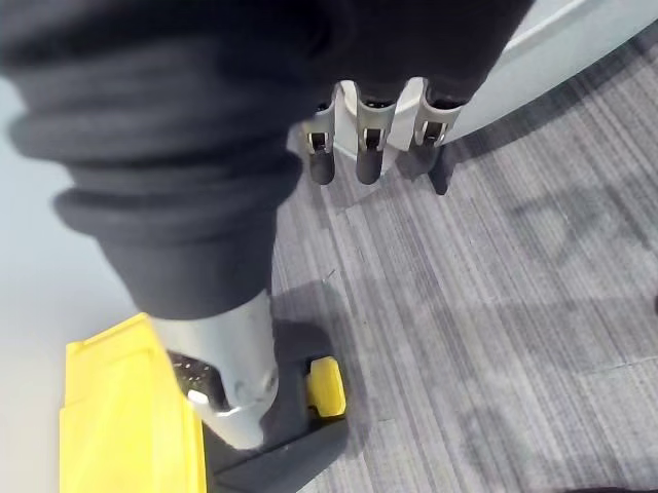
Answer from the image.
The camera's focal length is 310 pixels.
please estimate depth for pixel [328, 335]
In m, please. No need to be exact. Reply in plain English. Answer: The z-distance from the camera to pixel [328, 335] is 0.77 m.
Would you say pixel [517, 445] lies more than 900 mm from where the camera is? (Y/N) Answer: N
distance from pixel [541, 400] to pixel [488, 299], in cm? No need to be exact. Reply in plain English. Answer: From pixel [541, 400] to pixel [488, 299] it is 18 cm.
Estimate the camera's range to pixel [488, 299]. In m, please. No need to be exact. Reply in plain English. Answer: The distance between the lens and pixel [488, 299] is 0.58 m.
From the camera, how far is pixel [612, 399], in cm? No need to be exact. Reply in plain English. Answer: The range from the camera to pixel [612, 399] is 45 cm.
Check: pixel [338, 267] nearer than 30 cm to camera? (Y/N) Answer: N
